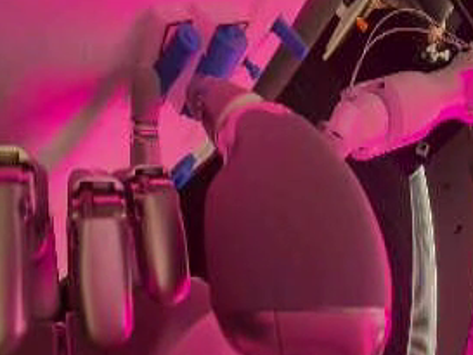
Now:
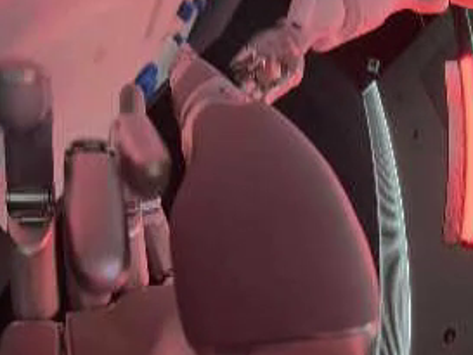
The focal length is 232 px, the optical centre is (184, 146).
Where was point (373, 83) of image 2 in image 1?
[421, 168]
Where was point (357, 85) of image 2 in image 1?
[404, 169]
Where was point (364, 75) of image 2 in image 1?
[413, 158]
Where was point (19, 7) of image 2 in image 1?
[68, 153]
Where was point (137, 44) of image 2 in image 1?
[176, 148]
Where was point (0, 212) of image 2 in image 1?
hidden
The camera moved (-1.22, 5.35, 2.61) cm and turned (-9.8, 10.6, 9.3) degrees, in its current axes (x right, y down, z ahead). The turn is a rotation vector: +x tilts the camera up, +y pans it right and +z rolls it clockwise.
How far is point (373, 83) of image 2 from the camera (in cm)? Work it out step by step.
In image 1: (421, 168)
Lens distortion: too large to triangulate
Depth ≈ 226.1 cm
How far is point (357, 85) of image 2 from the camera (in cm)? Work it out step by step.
In image 1: (404, 169)
Lens distortion: too large to triangulate
Depth ≈ 240.1 cm
